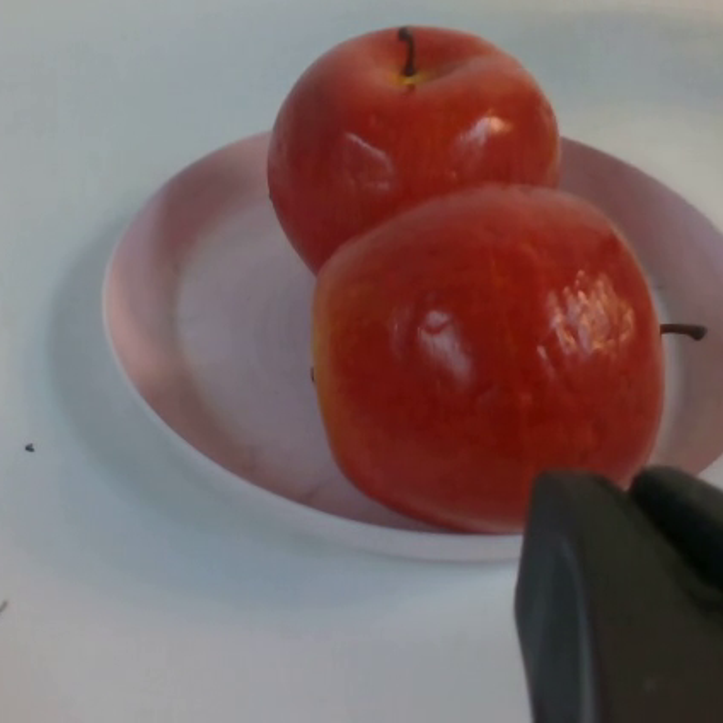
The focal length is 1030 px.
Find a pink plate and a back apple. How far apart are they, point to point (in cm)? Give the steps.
Pink plate: at (208, 289), depth ≈ 32.4 cm
Back apple: at (404, 116), depth ≈ 26.3 cm
Difference in the image plane ≈ 6.5 cm
Depth difference = 32.4 - 26.3 = 6.1 cm
Straight-line distance = √(difference in the image plane² + depth difference²) = √(6.5² + 6.1²) = 8.9 cm
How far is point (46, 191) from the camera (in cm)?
36.9
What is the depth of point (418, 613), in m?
0.24
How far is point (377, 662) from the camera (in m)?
0.23
